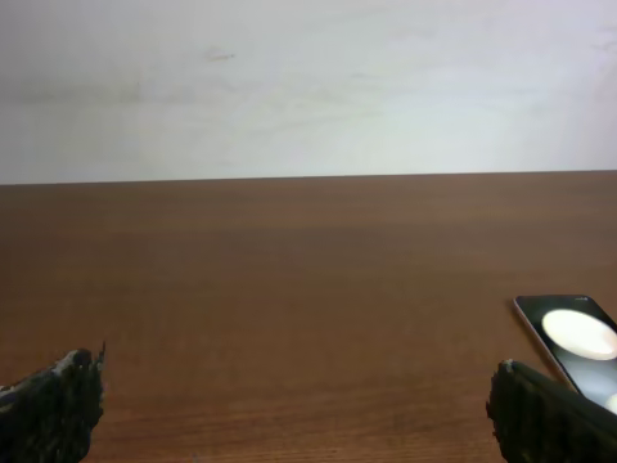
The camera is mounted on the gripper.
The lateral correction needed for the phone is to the right.
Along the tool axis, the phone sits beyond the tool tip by 158 millimeters.
